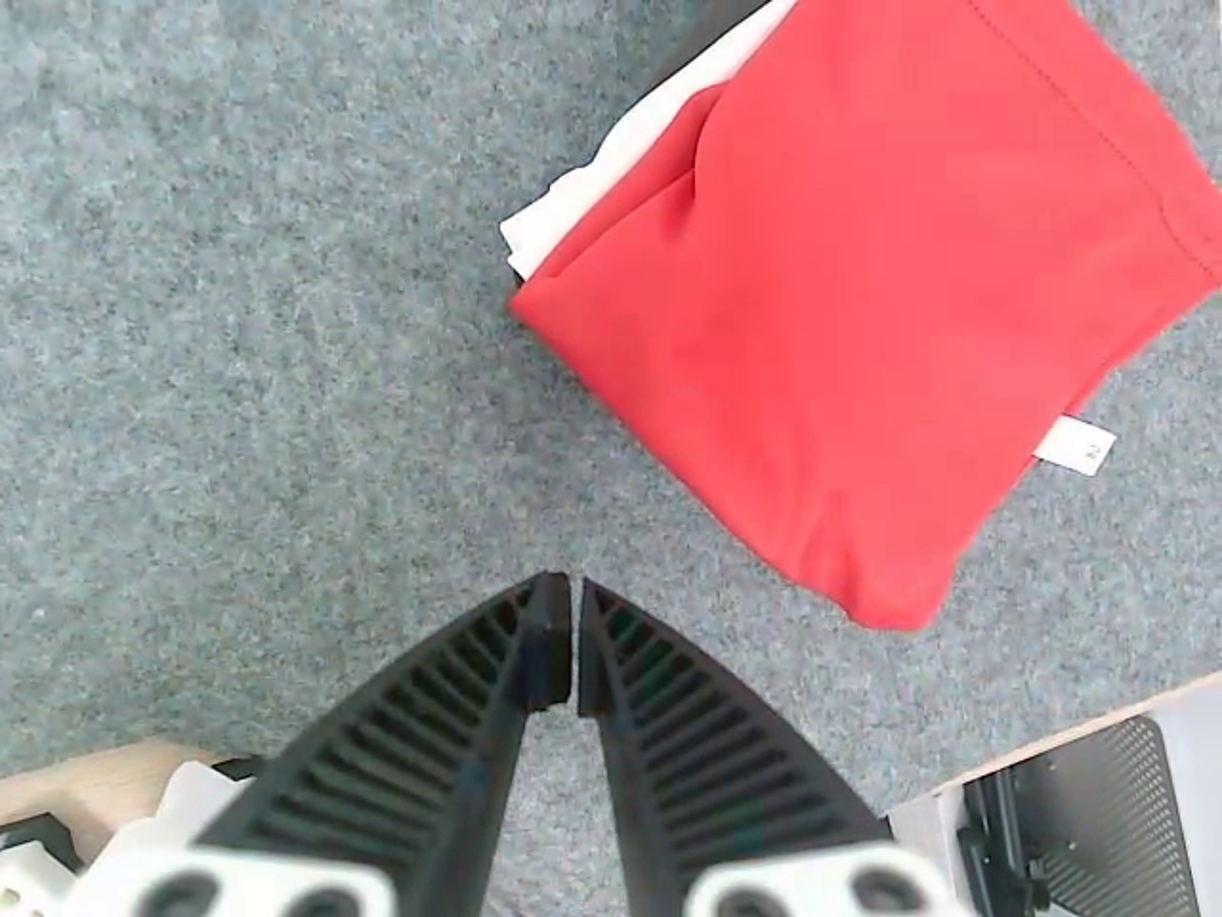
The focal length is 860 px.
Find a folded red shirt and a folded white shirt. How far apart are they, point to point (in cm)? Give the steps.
Folded red shirt: at (879, 287), depth ≈ 23.4 cm
Folded white shirt: at (592, 182), depth ≈ 24.4 cm
Difference across the image ≈ 8.4 cm
Depth difference = 24.4 − 23.4 = 1.0 cm
Straight-line distance = √(difference across the image² + depth difference²) = √(8.4² + 1.0²) = 8.5 cm
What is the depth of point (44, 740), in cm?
23.3
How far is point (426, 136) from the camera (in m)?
0.263
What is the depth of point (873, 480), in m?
0.240
